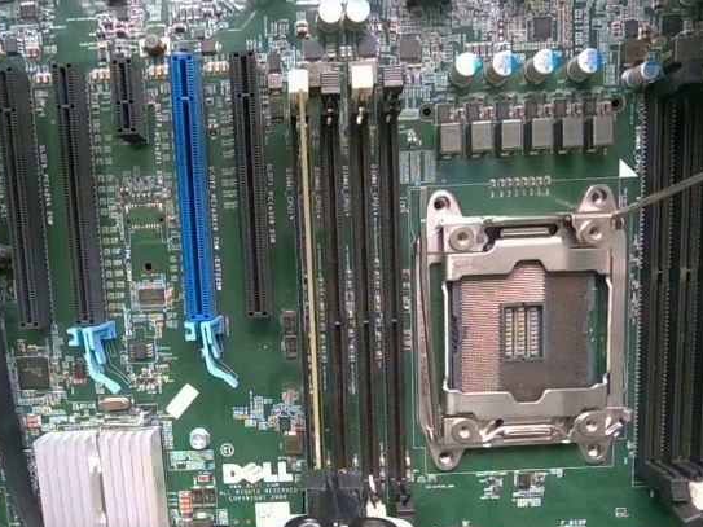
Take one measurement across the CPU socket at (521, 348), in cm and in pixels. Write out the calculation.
True size ~ 8.3 cm
Edge pixels: (519, 216), (524, 444)
Apparent size = sqrt((524 - 519)**2 + (444 - 216)**2) = 228 px
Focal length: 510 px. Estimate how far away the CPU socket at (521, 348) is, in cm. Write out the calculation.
Depth = focal length * true size / apparent size = 510 * 8.3 / 228 = 18.6 cm
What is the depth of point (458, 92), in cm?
17.9
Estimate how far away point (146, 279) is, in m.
0.188
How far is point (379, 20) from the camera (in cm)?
17.6
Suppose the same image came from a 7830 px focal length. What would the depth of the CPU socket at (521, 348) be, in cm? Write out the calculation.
Depth = focal length * true size / apparent size = 7830 * 8.3 / 228 = 285.0 cm
